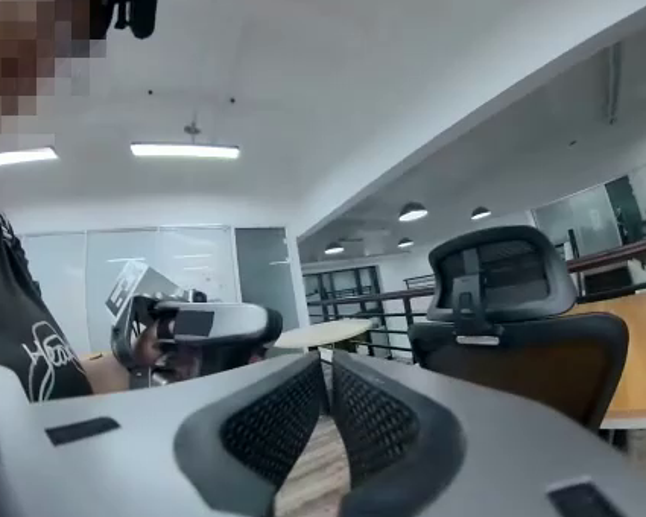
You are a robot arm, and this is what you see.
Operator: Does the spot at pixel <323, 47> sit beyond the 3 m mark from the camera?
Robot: Nope.
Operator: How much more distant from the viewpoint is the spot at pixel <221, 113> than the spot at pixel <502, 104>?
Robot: 1.44 m.
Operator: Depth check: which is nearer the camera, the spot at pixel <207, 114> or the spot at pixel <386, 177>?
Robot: The spot at pixel <386, 177>.
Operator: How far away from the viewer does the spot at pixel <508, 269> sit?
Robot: 0.38 m.
